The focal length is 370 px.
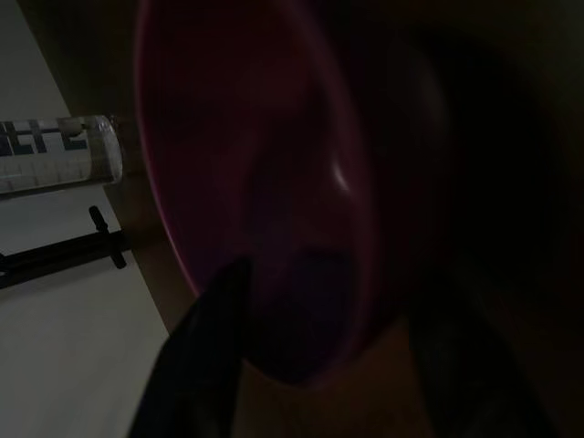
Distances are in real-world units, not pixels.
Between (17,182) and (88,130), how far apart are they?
7.7 centimetres

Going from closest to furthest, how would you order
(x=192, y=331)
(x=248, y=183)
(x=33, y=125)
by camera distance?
(x=192, y=331), (x=248, y=183), (x=33, y=125)

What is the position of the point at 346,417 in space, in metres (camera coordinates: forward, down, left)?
(0.180, 0.098, -0.026)

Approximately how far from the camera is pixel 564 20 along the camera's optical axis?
0.075m

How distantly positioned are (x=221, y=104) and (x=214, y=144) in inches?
0.53

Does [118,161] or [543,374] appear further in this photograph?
[118,161]

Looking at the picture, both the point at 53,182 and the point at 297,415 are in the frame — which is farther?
the point at 53,182

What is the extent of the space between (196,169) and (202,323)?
65 mm

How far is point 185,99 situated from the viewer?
12.4 cm

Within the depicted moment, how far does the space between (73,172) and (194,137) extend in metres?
0.282

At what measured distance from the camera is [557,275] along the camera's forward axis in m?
0.089

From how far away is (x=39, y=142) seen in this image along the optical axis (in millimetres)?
335

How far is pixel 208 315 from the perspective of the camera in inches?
3.07

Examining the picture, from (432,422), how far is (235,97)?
103 millimetres

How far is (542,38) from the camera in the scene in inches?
3.08

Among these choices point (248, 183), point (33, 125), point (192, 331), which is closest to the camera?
point (192, 331)

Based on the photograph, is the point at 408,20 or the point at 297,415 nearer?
the point at 408,20

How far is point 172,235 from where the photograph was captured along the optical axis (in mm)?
126

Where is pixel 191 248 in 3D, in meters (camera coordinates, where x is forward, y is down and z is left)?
(0.126, 0.011, 0.035)

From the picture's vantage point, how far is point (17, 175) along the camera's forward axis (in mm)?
323

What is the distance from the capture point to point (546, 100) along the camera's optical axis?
81mm

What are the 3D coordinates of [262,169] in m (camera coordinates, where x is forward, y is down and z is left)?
(0.131, -0.017, 0.011)

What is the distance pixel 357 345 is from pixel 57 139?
370 mm
